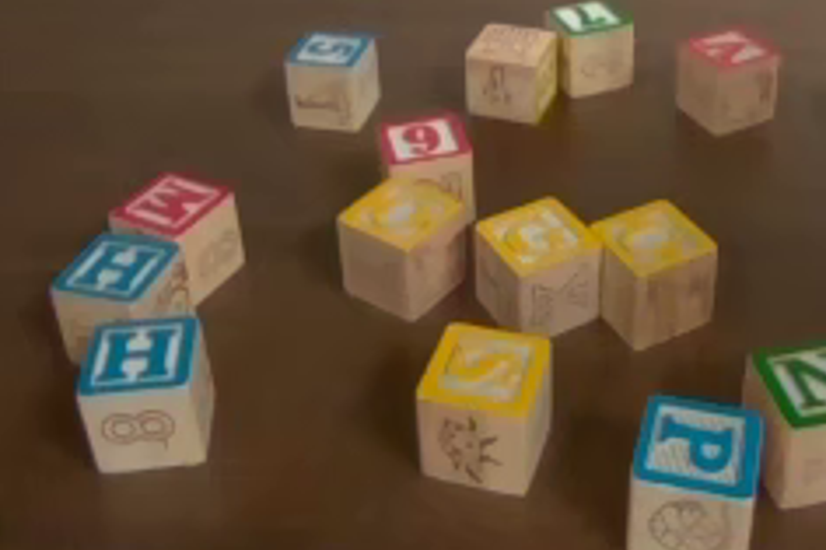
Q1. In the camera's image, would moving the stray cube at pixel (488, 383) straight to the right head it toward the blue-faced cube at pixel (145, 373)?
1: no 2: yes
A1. 1

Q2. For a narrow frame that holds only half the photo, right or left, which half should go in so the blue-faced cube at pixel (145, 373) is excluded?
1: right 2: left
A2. 1

